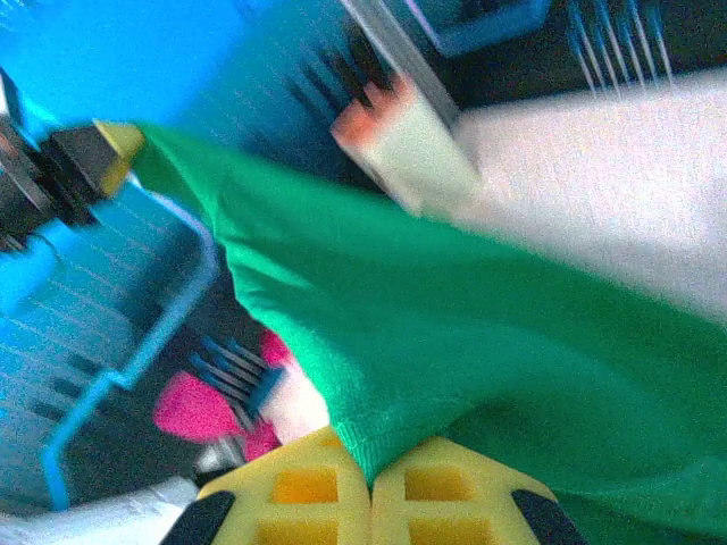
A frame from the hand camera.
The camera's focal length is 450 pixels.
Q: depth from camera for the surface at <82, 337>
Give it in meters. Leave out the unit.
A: 0.684
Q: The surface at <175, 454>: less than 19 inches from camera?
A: no
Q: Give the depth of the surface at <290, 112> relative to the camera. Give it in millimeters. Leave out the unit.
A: 784
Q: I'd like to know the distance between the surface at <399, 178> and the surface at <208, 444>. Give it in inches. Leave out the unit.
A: 23.5
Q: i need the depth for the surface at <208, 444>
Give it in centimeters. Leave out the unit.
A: 82.6
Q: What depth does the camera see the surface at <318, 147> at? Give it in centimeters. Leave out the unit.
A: 82.6
